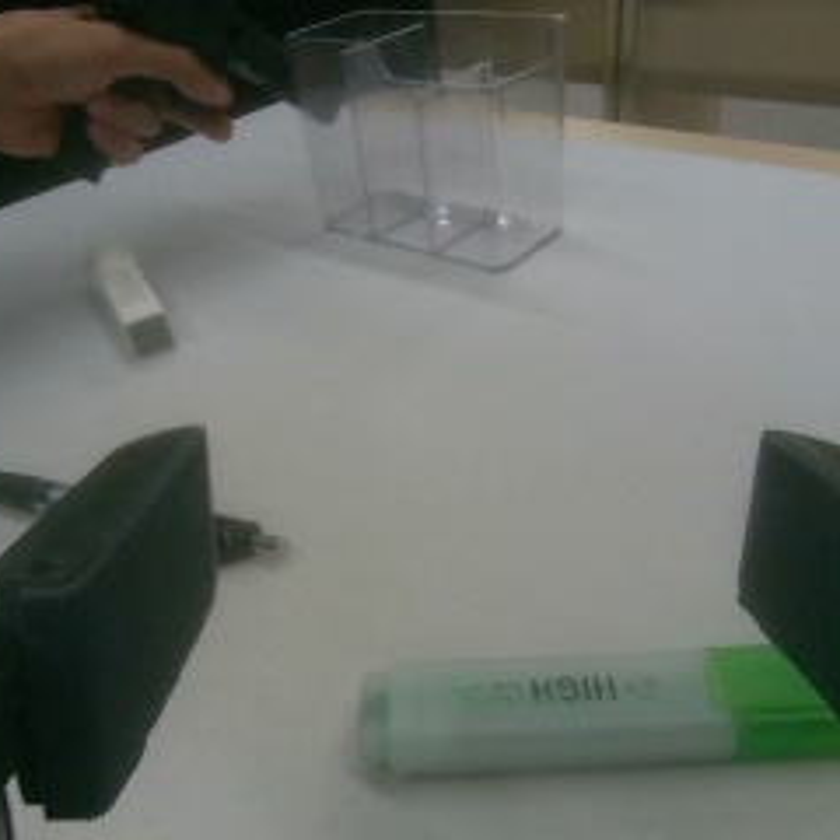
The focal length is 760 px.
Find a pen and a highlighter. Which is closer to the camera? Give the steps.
Pen: at (15, 491), depth ~ 26.3 cm
Highlighter: at (628, 708), depth ~ 16.5 cm
Compare the depths: 16.5 < 26.3
Closer: highlighter
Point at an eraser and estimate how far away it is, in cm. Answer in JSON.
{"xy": [127, 295], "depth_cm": 34.6}
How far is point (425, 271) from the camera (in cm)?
37.6
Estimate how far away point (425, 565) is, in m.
0.225
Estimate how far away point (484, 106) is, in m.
0.318
